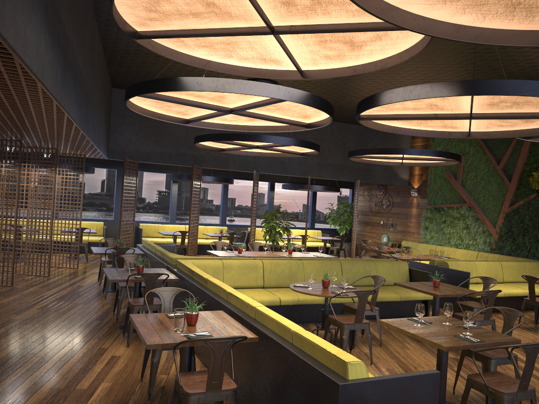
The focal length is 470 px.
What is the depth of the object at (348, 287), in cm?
635.5
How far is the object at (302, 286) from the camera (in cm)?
625.6
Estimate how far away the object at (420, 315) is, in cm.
450.3
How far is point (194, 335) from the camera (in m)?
3.692
